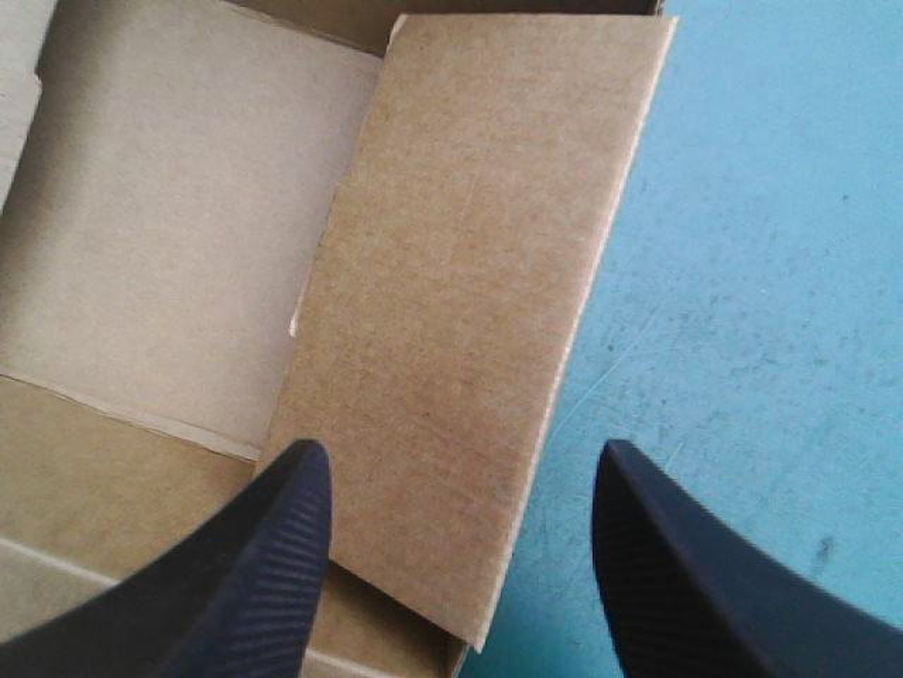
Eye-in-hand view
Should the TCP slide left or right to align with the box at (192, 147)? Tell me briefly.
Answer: Left!
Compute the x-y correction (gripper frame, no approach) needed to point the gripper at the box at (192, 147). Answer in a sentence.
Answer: You'd move 11.1 centimetres to the left and 3.1 centimetres up.
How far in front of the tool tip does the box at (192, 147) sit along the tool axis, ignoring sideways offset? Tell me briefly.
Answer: 19.8 centimetres from the fingertips.
